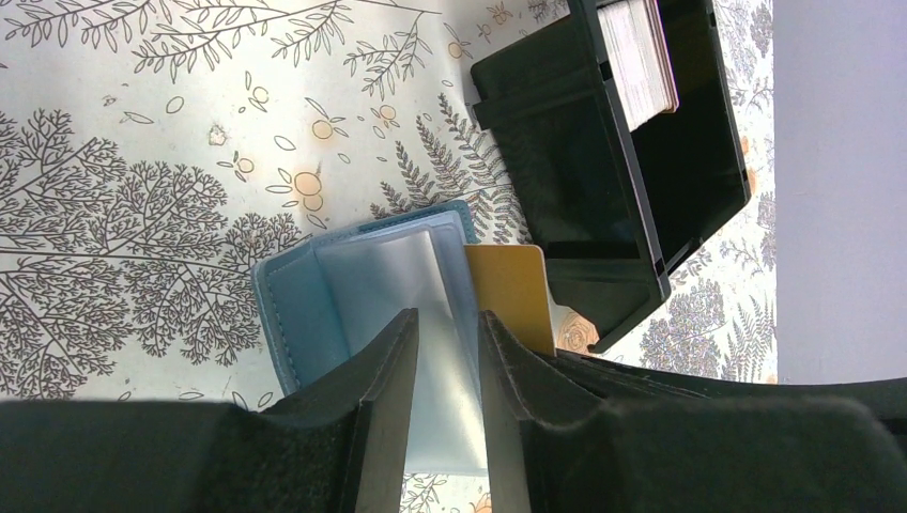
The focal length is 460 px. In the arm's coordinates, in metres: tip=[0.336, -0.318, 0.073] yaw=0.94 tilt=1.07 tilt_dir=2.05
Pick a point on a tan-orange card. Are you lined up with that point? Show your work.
Tan-orange card: pixel (513, 289)
Going straight down, the gripper lands at: (447, 318)
Error right in the picture ≈ 0.016 m
Error up in the picture ≈ 0.010 m
Picture right, in the arm's axes = (cos(yaw), sin(yaw)) = (cos(0.94), sin(0.94)) = (0.590, 0.808)
Picture up, in the arm's axes = (-sin(yaw), cos(yaw)) = (-0.808, 0.590)
Move = error right * picture right + error up * picture up = 0.016 * (0.590, 0.808) + 0.010 * (-0.808, 0.590) = (0.001, 0.019) m
Target = tip + move = (0.336, -0.318) + (0.001, 0.019) = (0.337, -0.299) m
Distance to move = sqrt(0.001^2 + 0.019^2) = 0.019 m
Lined up (within 0.02 m)? 0.019 < 0.02, so yes
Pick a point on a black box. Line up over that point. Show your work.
Black box: pixel (685, 150)
Going straight down, the gripper lands at: (447, 318)
Error right in the picture ≈ 0.190 m
Error up in the picture ≈ 0.092 m
Picture right, in the arm's axes = (cos(yaw), sin(yaw)) = (cos(0.94), sin(0.94)) = (0.590, 0.808)
Picture up, in the arm's axes = (-sin(yaw), cos(yaw)) = (-0.808, 0.590)
Move = error right * picture right + error up * picture up = 0.190 * (0.590, 0.808) + 0.092 * (-0.808, 0.590) = (0.038, 0.208) m
Target = tip + move = (0.336, -0.318) + (0.038, 0.208) = (0.374, -0.110) m
Distance to move = sqrt(0.038^2 + 0.208^2) = 0.211 m
Lined up to begin with (within 0.02 m)? 0.211 >= 0.02, so no
